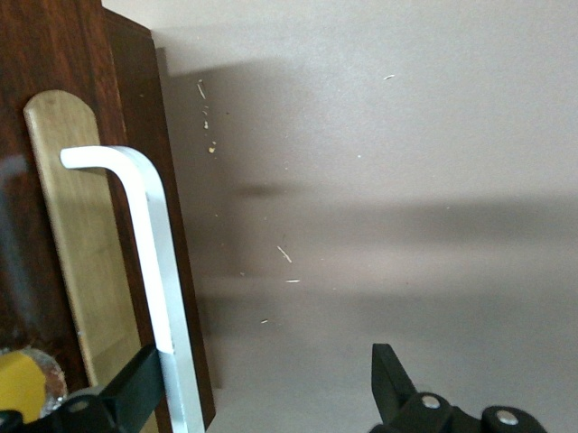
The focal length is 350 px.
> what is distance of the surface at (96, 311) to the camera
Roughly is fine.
15 cm.
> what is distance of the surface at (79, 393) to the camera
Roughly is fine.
14 cm.
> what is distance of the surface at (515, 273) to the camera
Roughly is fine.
24 cm.
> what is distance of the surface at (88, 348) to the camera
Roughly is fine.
14 cm.
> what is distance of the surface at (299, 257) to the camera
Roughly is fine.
28 cm.
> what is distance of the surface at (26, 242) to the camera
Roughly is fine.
13 cm.
